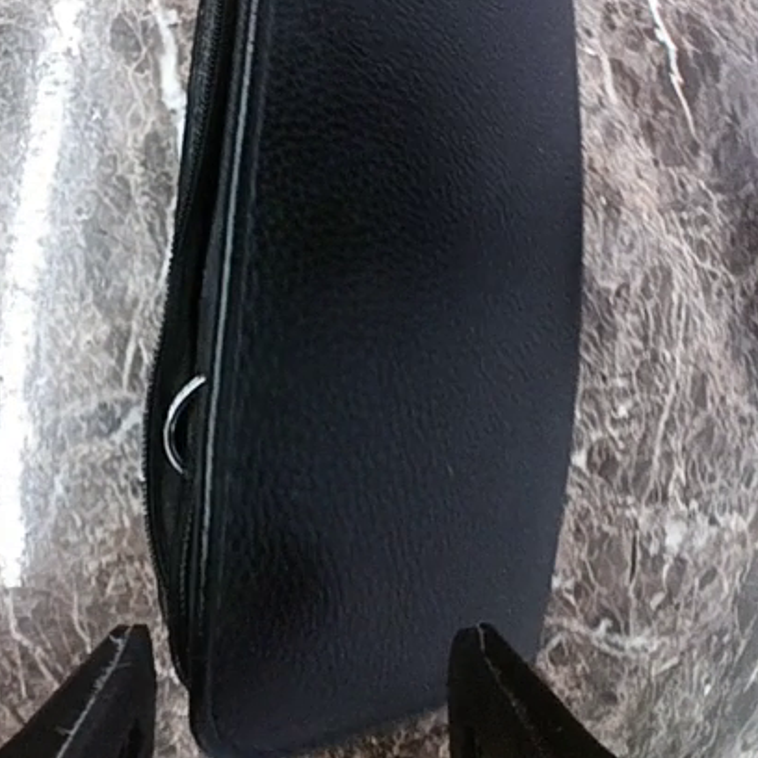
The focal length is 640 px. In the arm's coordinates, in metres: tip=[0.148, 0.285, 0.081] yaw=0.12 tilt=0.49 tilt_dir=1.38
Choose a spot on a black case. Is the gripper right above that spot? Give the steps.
Black case: pixel (361, 418)
Where the gripper would land: (274, 575)
Error right in the picture ≈ 0.020 m
Error up in the picture ≈ 0.035 m
Picture right, in the arm's axes = (cos(yaw), sin(yaw)) = (cos(0.12), sin(0.12)) = (0.993, 0.120)
Picture up, in the arm's axes = (-sin(yaw), cos(yaw)) = (-0.120, 0.993)
Move = error right · picture right + error up · picture up = 0.020 · (0.993, 0.120) + 0.035 · (-0.120, 0.993) = (0.016, 0.037) m
Target = tip + move = (0.148, 0.285) + (0.016, 0.037) = (0.164, 0.322) m
Length of the move = √(0.016² + 0.037²) = 0.040 m
Lined up (within 0.02 m)? 0.040 ≥ 0.02, so no
